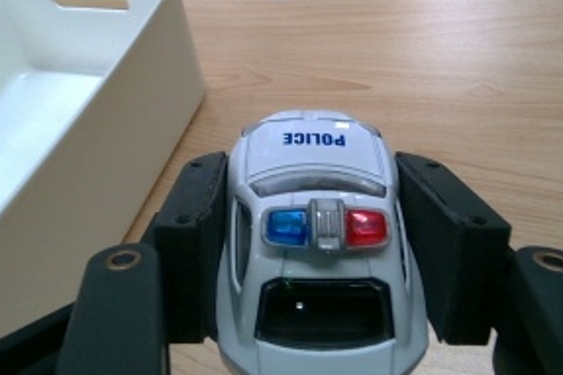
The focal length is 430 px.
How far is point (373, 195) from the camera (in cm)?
8.3
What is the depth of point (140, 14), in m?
0.298
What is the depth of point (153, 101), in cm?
23.9
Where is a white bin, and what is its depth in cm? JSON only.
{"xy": [30, 97], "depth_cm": 34.3}
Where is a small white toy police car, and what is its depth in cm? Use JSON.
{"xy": [322, 319], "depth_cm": 7.4}
